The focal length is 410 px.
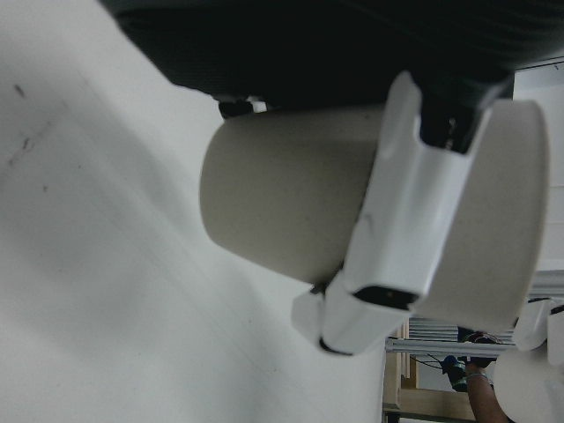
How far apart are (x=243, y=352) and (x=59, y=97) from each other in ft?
0.98

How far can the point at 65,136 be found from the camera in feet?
0.79

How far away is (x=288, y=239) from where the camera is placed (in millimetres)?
112

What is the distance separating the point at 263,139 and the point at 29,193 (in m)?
0.17

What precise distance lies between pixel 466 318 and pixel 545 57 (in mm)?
62

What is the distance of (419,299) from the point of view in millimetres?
82

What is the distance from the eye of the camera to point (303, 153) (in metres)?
0.11

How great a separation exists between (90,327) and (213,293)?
5.56 inches

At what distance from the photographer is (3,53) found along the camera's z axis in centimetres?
21.0

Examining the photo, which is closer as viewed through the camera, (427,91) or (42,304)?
(427,91)

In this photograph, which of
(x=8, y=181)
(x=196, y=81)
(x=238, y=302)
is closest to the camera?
(x=196, y=81)

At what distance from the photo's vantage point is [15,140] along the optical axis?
8.39 inches

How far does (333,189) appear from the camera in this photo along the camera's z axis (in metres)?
0.10

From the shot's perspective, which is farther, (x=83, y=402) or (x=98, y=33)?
(x=98, y=33)

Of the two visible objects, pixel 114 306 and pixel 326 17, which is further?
pixel 114 306

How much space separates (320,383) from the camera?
0.65m

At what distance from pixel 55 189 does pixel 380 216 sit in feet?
0.70

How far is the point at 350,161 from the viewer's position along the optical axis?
10.4 cm

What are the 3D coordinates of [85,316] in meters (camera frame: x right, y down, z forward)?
(-0.120, 0.065, 0.247)

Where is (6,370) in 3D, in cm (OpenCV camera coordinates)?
(-13.7, 8.0, 20.1)

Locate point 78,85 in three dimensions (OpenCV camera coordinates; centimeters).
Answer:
(-12.7, -7.7, 25.3)

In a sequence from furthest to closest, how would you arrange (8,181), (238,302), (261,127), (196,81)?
1. (238,302)
2. (8,181)
3. (261,127)
4. (196,81)

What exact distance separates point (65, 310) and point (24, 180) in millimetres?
77
